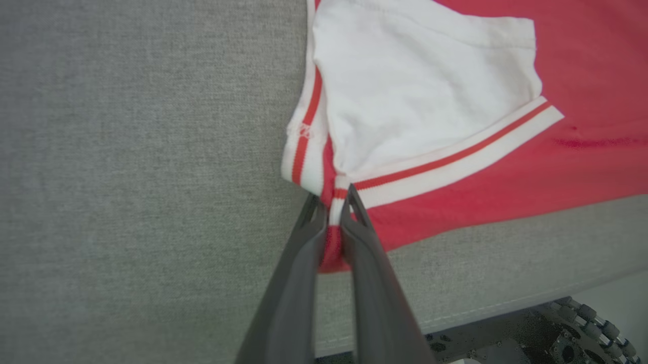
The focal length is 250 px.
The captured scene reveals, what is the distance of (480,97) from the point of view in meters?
0.141

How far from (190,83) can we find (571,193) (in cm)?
23.8

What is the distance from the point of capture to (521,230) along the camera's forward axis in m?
0.149

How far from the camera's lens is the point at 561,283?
0.519 feet

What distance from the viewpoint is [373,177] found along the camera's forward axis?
0.414 feet

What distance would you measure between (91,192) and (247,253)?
76 mm

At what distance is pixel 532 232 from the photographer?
0.150m

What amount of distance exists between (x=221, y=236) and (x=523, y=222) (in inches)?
6.98

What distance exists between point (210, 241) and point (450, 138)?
13.7cm

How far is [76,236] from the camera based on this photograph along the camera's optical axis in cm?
10.8

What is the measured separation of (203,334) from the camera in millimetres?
118

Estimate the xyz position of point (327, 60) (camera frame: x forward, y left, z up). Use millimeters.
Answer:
(125, -3, 57)

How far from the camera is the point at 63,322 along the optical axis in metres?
0.106

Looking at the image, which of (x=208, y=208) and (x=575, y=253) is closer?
(x=208, y=208)

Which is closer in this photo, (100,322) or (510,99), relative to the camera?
(100,322)

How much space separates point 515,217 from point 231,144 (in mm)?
169

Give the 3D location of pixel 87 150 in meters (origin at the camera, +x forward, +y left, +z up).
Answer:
(0.110, 0.108, 0.010)

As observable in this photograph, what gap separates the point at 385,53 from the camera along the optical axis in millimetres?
132

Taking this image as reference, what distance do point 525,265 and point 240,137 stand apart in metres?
0.186

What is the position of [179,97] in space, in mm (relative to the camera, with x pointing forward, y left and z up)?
(118, 69, 37)
